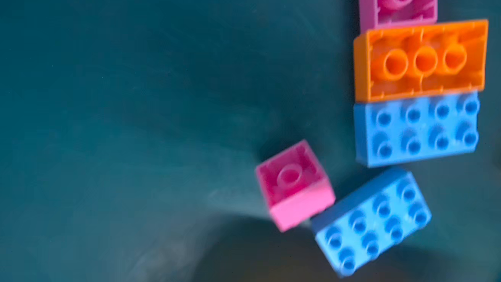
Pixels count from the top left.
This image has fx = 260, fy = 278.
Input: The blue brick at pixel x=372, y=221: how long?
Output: 6.4cm
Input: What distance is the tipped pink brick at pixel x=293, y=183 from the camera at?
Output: 13.3cm
